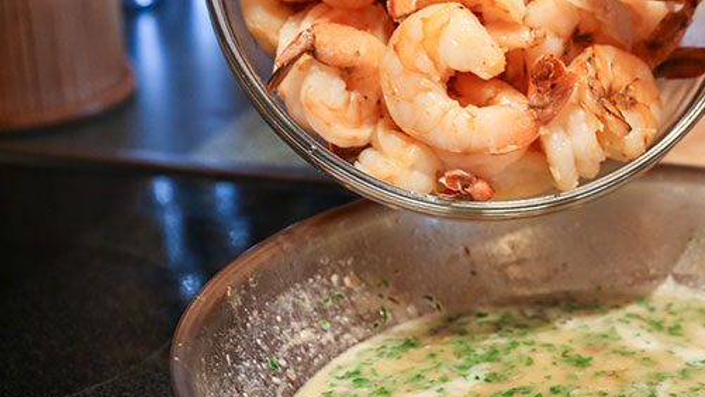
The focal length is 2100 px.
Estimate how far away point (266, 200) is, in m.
0.916
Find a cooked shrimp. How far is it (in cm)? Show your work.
Pixel: (429, 79)
Endpoints: (403, 23), (503, 152)
Span in the image = sqrt((503 - 403)^2 + (152 - 23)^2) = 163 px
Physical span: about 5.5 cm
Distance from the camera = focal length * physical span / span in the image = 2100 * 5.5 / 163 = 70.9 cm
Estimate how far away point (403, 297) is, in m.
0.814
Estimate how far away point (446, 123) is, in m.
0.707
